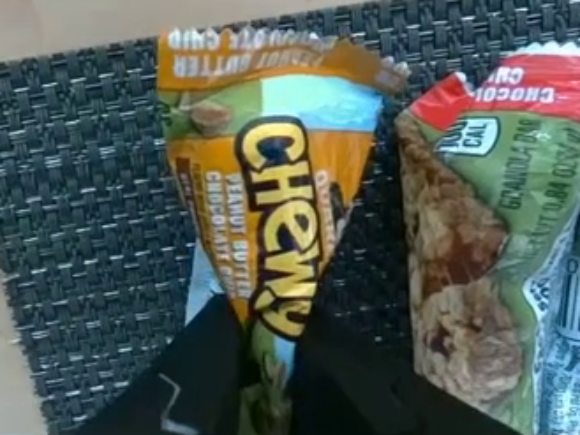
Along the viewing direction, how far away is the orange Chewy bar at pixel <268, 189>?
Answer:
8.6 cm.
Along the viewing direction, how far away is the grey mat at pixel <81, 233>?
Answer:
11.0 cm.
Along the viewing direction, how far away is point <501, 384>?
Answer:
10.7 cm.
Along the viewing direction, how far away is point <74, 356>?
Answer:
11.8 cm.
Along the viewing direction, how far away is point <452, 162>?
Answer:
10.2 cm.
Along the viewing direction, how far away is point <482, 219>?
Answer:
10.1 cm.
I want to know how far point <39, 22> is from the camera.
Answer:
9.8 cm.
